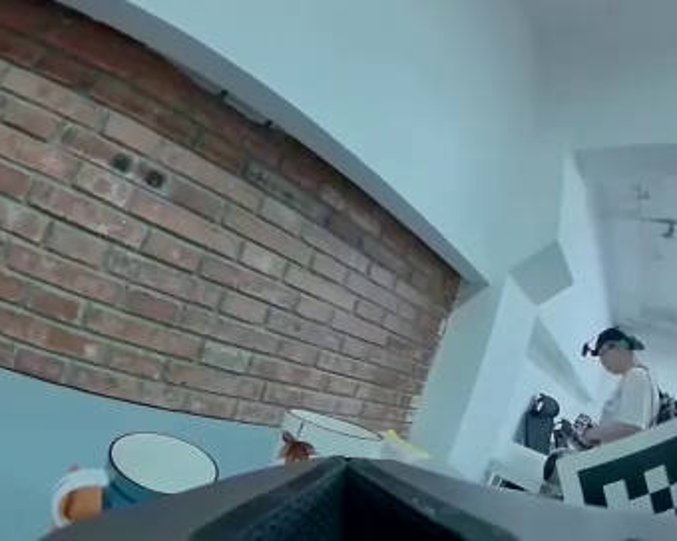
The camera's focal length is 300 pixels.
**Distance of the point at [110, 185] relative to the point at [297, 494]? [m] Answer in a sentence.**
The straight-line distance between the point at [297, 494] and the point at [110, 185] is 0.613 meters.

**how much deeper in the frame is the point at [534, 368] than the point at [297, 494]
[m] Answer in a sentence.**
The distance from the camera to the point at [534, 368] exceeds that to the point at [297, 494] by 1.762 meters.

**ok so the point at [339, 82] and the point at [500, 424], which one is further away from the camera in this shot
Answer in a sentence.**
Comparing the point at [339, 82] with the point at [500, 424], the object at greater depth is the point at [500, 424].

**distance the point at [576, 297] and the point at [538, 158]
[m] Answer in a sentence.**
A string stretched from the point at [576, 297] to the point at [538, 158] would measure 1.410 meters.

